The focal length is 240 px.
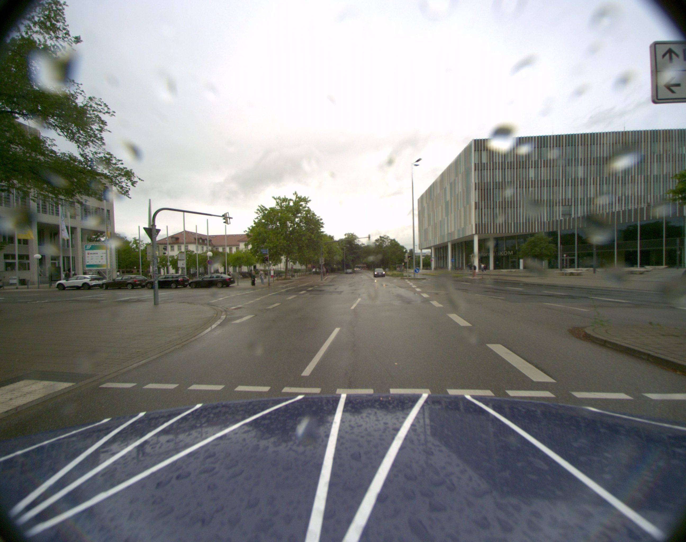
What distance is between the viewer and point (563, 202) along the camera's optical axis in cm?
5014

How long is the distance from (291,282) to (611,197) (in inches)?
2624

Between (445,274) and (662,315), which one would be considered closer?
(662,315)

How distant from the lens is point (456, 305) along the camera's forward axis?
383 inches

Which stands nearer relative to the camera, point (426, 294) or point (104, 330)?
point (104, 330)

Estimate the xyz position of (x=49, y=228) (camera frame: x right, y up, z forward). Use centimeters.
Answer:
(-4818, 738, 3934)

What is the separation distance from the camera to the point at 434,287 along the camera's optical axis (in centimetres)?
1762

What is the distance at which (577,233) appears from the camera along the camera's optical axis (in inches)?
1821

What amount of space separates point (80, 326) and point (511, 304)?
1489 cm

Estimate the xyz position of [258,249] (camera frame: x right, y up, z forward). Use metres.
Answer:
(-11.14, 3.12, 31.41)

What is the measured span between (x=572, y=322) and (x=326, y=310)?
7.63m

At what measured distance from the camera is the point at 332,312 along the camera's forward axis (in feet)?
31.0

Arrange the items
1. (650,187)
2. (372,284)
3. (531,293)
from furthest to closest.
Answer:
(650,187)
(372,284)
(531,293)

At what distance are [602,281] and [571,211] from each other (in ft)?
141

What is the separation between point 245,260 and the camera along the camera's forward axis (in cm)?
4685

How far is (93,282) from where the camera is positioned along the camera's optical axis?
25.5 metres

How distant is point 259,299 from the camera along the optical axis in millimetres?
14479

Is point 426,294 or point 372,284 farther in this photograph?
point 372,284

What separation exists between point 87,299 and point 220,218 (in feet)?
36.1

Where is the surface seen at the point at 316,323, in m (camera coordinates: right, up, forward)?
(-0.89, -1.59, 7.69)

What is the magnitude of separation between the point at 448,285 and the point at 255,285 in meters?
19.1

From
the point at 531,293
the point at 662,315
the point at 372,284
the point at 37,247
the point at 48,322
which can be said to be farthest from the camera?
the point at 37,247

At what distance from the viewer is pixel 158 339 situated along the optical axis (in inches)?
248
